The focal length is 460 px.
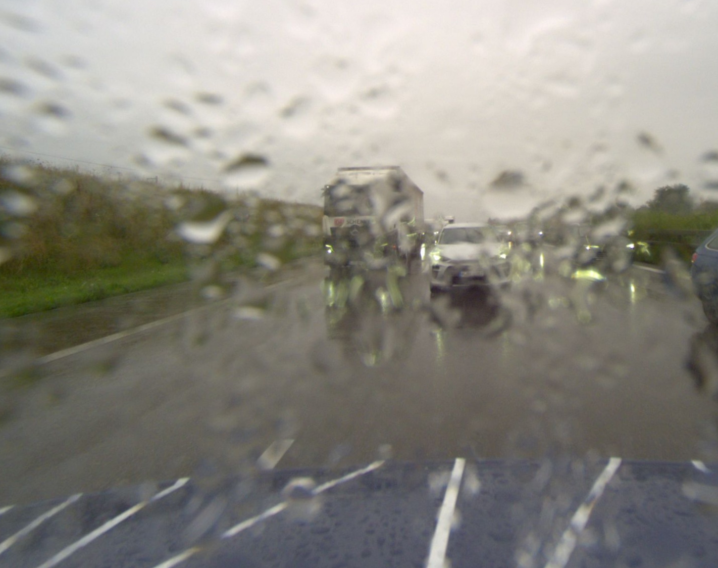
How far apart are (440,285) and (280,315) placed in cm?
318

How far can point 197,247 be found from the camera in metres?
24.1

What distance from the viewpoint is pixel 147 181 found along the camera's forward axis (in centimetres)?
2865

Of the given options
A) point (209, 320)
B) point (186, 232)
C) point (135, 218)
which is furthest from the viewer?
point (186, 232)

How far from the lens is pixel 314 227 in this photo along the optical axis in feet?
140

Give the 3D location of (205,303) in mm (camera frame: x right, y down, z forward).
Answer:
(-3313, 389, 11693)

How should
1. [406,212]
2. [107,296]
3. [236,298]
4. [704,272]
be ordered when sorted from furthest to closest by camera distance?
[406,212] > [107,296] > [236,298] > [704,272]

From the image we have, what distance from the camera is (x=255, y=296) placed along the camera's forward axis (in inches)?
497

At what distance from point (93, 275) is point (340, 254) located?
7740 mm

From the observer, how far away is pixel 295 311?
9.93m

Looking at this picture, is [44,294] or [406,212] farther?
[406,212]

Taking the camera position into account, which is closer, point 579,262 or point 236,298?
point 236,298

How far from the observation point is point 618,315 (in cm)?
730

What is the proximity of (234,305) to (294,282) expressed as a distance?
3.91 metres

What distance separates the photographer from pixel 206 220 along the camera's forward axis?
28432mm

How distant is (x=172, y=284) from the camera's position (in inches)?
623

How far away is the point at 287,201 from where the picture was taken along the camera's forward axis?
47.7 metres

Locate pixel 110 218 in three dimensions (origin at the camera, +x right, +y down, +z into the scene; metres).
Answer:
(-9.30, -2.71, 20.38)

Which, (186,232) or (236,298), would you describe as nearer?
(236,298)

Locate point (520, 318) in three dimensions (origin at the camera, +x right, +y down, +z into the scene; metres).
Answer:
(2.80, 0.61, 7.63)

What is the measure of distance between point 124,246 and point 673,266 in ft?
65.8

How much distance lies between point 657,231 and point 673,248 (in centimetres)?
164

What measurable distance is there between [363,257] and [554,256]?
30.7ft
